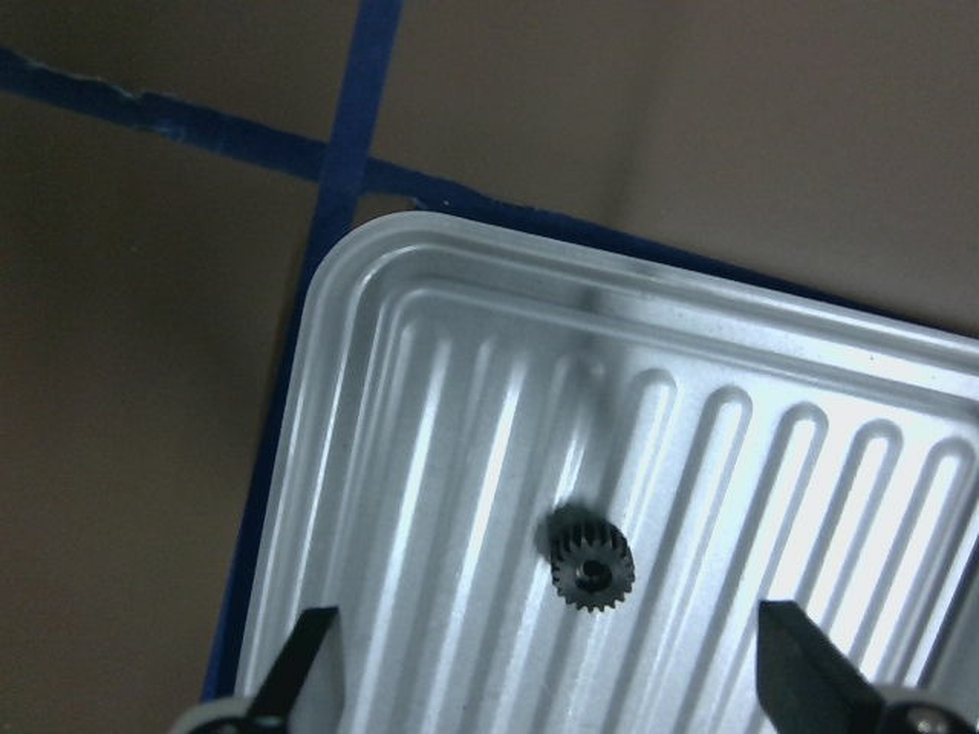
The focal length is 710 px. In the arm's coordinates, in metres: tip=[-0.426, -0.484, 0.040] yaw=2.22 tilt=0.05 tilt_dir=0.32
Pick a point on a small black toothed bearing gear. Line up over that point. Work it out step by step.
Small black toothed bearing gear: at (592, 569)
Spot straight below the gripper: (538, 559)
Gap right in the picture ≈ 0.014 m
Gap up in the picture ≈ 0.000 m
Picture right, in the arm's axes = (cos(yaw), sin(yaw)) = (cos(2.22), sin(2.22)) = (-0.605, 0.797)
Picture up, in the arm's axes = (-sin(yaw), cos(yaw)) = (-0.797, -0.605)
Move = gap right * picture right + gap up * picture up = 0.014 * (-0.605, 0.797) + 0.000 * (-0.797, -0.605) = (-0.008, 0.011) m
Goal = tip + move = (-0.426, -0.484) + (-0.008, 0.011) = (-0.434, -0.473) m
Length of the move = sqrt((-0.008)^2 + 0.011^2) = 0.014 m
Already lined up (within 0.02 m)? 0.014 < 0.02, so yes
